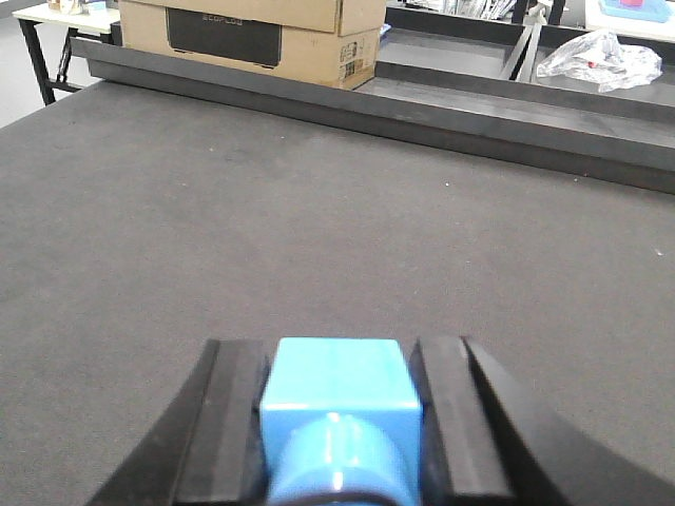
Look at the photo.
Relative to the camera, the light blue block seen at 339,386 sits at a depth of 0.098 meters.
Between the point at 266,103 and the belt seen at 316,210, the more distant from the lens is the point at 266,103.
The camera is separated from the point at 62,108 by 1.022 meters.
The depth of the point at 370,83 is 1.172 meters.
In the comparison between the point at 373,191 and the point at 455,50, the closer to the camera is the point at 373,191.
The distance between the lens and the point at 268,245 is 0.705 meters.
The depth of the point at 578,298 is 0.643 meters.
